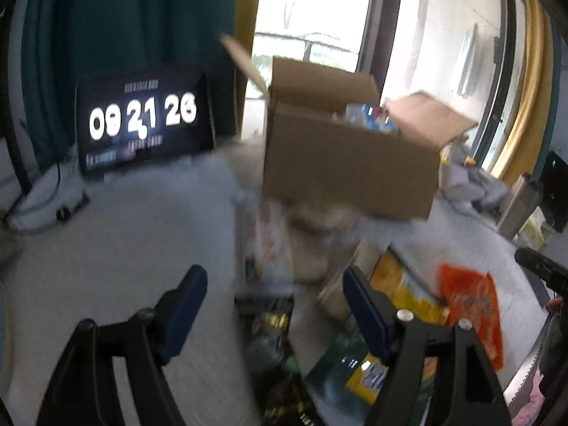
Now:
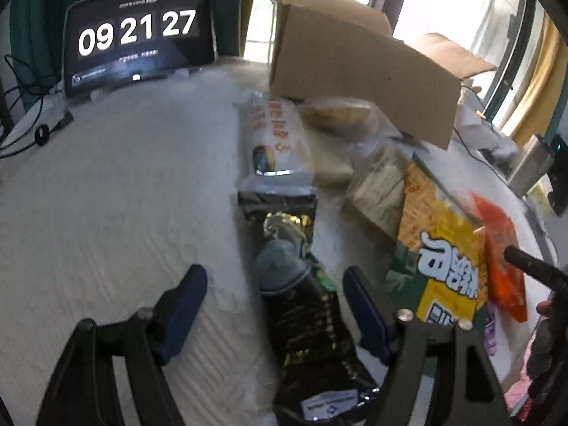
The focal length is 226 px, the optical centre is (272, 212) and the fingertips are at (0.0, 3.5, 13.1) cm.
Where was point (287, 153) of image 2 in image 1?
[272, 262]
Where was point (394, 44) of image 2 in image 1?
[374, 136]
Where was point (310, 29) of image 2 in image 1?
[294, 133]
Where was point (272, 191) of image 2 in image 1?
[260, 294]
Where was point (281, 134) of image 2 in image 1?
[268, 243]
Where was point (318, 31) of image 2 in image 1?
[302, 134]
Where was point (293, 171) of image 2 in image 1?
[276, 279]
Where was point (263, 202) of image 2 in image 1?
[252, 304]
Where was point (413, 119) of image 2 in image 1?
[394, 201]
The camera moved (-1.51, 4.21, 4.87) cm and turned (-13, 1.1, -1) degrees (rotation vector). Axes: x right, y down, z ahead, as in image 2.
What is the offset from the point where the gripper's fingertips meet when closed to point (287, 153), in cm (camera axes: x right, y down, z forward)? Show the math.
Match in image 1: (272, 262)
Lens distortion: small
With the camera's turn undone = (272, 262) rotated by (13, -1.1, 1) degrees = (267, 210)
Shift in y = 210 - 153 = 57 px
Pixels from centre = 210 - 212 = -2 px
Depth = (focal length · move down - pixels from centre · move ahead) / shift = (226 · 4.21 - (-2) · 4.87) / 57 = (951.46 - (-9.74)) / 57 = 961.2 / 57 = 16.9 cm
Right of the camera = (x - centre x) · depth / focal length = (287 - 272) · 16.9 / 226 = 1.1 cm
Down from the camera = (y - centre y) · depth / focal length = (153 - 212) · 16.9 / 226 = -4.4 cm
Offset = (right, down, depth) - fingertips = (1.1, -4.4, 16.9) - (0.0, 3.5, 13.1) = (1.1, -7.9, 3.8) cm
Between the fingers? no
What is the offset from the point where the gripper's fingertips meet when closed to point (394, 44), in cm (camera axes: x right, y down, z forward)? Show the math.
Match in image 1: (374, 136)
Lens distortion: too large to triangulate
Depth by eye ≈ 17.4 cm
Right of the camera ≈ 13.7 cm
Down from the camera ≈ -18.9 cm
Offset = (right, down, depth) - fingertips = (13.7, -18.9, 17.4) - (0.0, 3.5, 13.1) = (13.7, -22.4, 4.3) cm
Between the fingers? no
